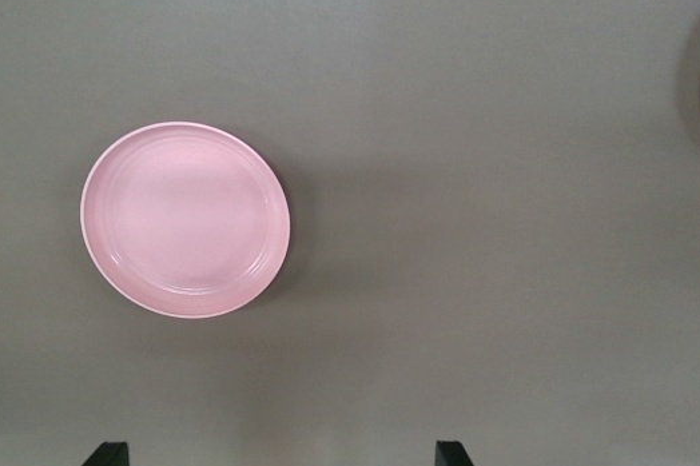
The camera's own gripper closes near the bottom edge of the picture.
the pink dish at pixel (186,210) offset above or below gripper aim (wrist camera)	Up 0.077 m.
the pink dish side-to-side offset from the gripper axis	Left 0.119 m.
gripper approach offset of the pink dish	0.354 m.
